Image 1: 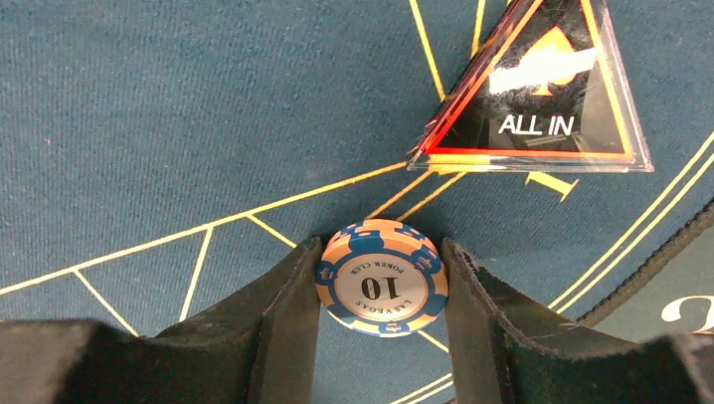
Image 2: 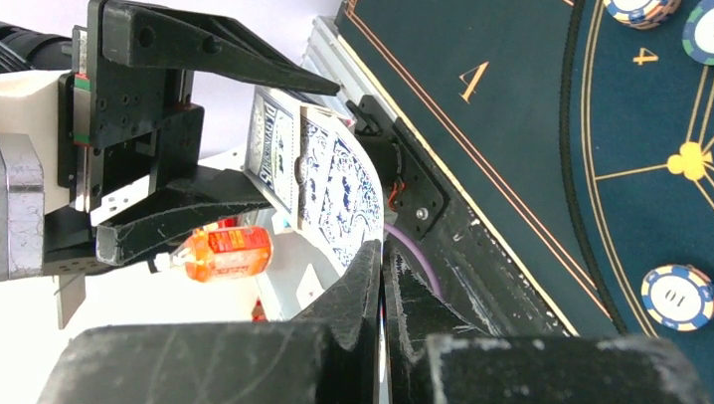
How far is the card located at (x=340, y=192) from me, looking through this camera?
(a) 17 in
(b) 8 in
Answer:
b
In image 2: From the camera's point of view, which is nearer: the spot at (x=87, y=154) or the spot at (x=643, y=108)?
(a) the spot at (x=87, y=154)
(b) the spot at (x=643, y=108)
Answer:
a
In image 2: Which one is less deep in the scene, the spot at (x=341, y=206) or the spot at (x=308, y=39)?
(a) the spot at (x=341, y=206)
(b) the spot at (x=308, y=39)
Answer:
a
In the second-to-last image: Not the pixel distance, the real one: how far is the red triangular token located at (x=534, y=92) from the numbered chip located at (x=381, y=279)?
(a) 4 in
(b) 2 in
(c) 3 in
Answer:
c
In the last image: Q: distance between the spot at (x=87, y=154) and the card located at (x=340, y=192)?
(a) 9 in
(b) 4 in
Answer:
b
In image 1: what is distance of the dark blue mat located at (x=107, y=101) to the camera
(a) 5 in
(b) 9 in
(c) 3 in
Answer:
a
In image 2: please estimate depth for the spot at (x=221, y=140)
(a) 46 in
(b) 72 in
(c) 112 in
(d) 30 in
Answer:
d
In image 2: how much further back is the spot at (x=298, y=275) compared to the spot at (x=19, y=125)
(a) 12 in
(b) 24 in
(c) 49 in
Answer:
b
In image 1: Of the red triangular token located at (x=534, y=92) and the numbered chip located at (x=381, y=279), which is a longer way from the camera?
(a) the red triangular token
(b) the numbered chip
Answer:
b
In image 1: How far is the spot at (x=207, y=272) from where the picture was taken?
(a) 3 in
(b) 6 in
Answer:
b
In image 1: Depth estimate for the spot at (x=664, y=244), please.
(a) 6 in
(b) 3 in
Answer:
a
